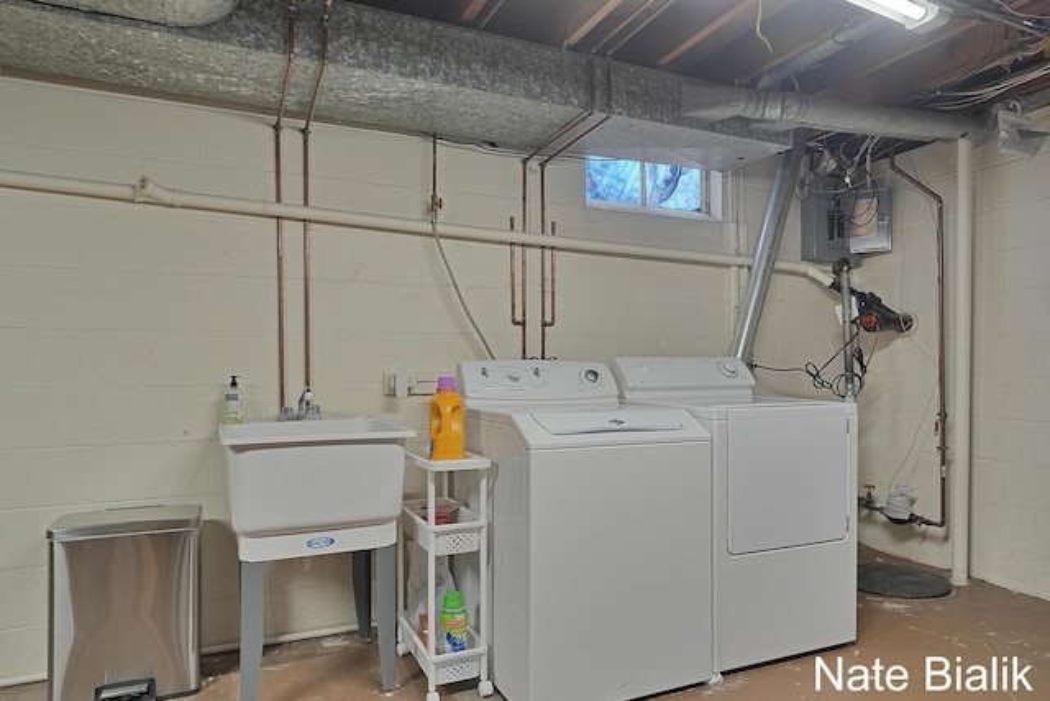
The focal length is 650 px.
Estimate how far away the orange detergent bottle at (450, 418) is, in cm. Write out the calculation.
Edge pixels: (445, 375), (448, 460)
Actual size ~ 29.4 cm
Size in the image = sqrt((448 - 445)**2 + (460 - 375)**2) = 85 px
Distance from the camera = focal length * actual size / size in the image = 650 * 29.4 / 85 = 224.8 cm
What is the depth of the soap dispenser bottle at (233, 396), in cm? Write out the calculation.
Edge pixels: (233, 375), (232, 423)
Actual size ~ 18.3 cm
Size in the image = sqrt((233 - 232)**2 + (423 - 375)**2) = 48 px
Distance from the camera = focal length * actual size / size in the image = 650 * 18.3 / 48 = 247.8 cm
